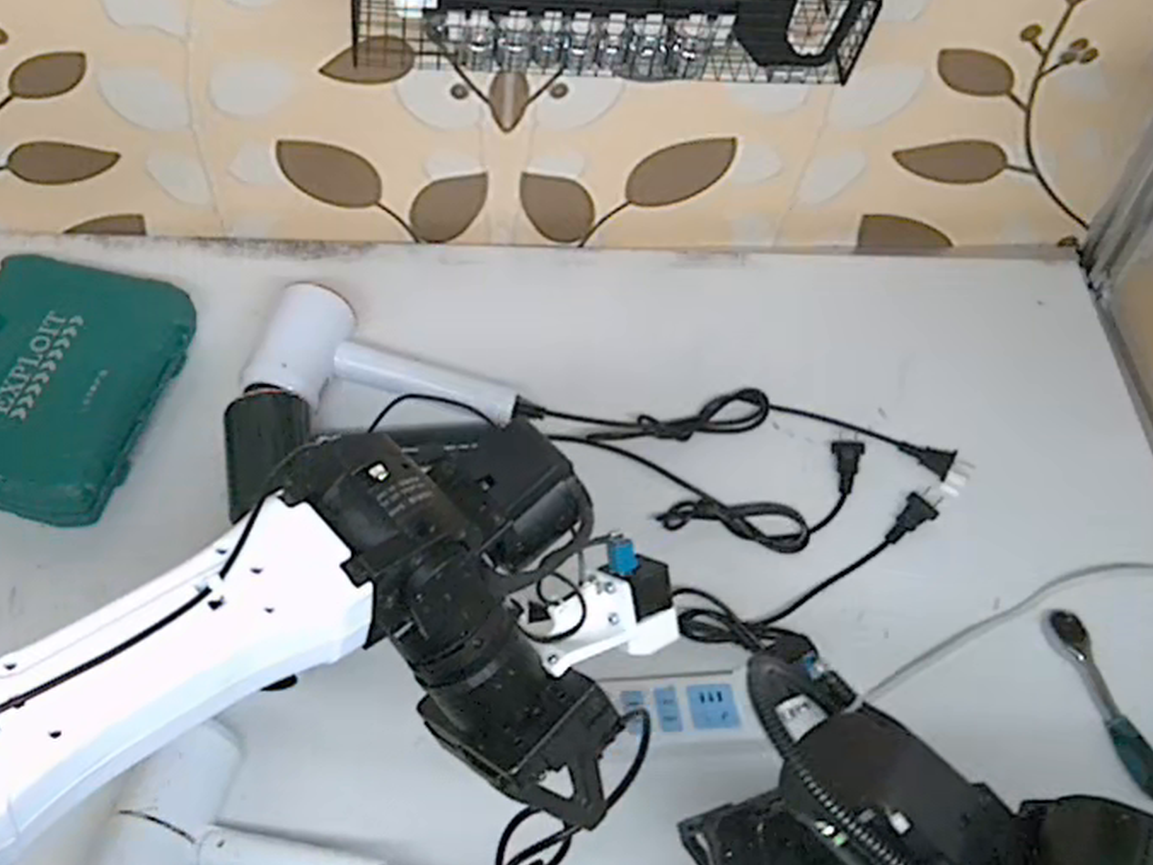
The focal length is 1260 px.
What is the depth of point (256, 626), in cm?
49.4
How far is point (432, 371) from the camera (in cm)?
110.9
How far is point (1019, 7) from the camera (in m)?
1.06
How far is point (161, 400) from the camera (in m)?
1.11
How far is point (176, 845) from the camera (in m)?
0.82
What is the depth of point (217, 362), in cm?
115.1
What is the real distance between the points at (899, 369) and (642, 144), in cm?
31.2
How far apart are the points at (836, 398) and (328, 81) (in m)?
0.53
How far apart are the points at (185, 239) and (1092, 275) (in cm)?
90.1
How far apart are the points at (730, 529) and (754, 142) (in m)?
0.37
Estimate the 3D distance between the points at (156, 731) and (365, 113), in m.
0.76
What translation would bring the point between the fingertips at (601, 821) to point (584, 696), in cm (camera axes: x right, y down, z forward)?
-1.8, -8.6, -6.9
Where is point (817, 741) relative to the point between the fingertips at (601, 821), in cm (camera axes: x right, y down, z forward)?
9.2, -6.9, -8.7
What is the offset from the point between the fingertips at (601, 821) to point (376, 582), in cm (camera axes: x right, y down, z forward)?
-11.7, -15.9, -17.3
